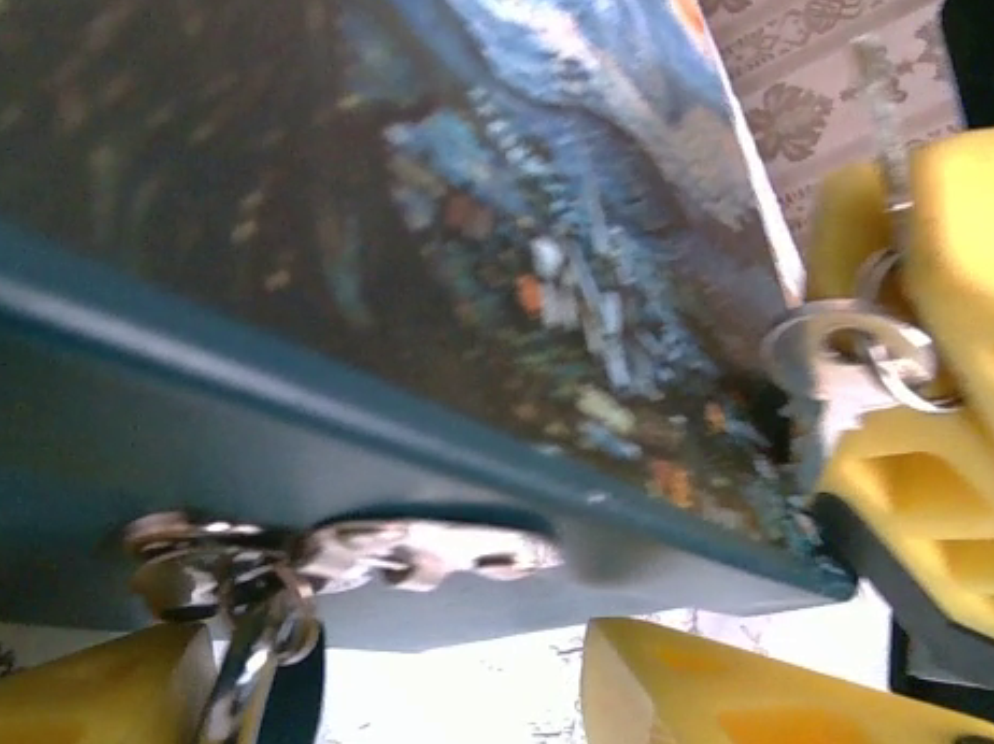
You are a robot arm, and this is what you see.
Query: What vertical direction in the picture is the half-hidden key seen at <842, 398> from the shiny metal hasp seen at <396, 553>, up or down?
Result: up
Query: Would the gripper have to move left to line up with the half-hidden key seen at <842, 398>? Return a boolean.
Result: false
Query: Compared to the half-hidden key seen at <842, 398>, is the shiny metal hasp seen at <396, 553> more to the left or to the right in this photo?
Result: left
